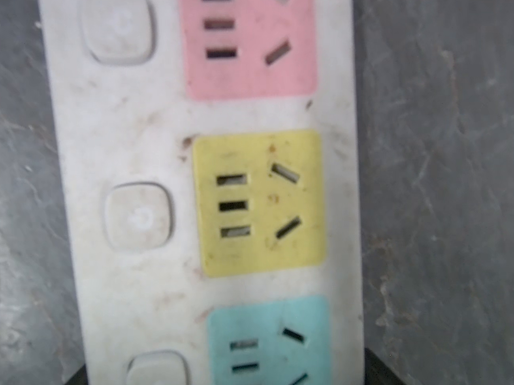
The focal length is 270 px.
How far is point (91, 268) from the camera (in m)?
0.07
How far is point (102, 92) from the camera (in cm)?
6.4
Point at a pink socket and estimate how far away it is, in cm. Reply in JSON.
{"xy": [247, 17], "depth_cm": 6.6}
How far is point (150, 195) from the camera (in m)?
0.07
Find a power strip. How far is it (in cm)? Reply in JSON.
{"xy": [202, 70], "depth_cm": 6.6}
